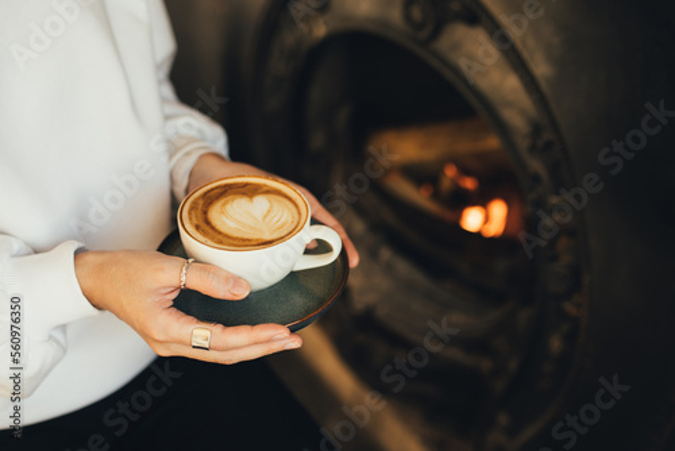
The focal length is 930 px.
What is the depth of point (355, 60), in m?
1.285
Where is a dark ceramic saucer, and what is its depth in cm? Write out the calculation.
Location: (270, 300)
Endpoints: (174, 300), (339, 295)
Apparent size = sqrt((339 - 174)^2 + (300 - 295)^2) = 165 px
Actual size ≈ 13.2 cm
Depth = focal length * actual size / apparent size = 930 * 13.2 / 165 = 74.4 cm
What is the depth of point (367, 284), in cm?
132.4
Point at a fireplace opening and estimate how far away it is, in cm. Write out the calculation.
Location: (417, 224)
Endpoints: (361, 34), (474, 431)
Apparent size = sqrt((474 - 361)^2 + (431 - 34)^2) = 413 px
Actual size ≈ 57.9 cm
Depth = focal length * actual size / apparent size = 930 * 57.9 / 413 = 130.4 cm
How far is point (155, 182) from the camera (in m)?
0.861
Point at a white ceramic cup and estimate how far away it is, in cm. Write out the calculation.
Location: (265, 257)
Endpoints: (181, 239), (339, 253)
Apparent size = sqrt((339 - 181)^2 + (253 - 239)^2) = 159 px
Actual size ≈ 12.4 cm
Depth = focal length * actual size / apparent size = 930 * 12.4 / 159 = 72.5 cm
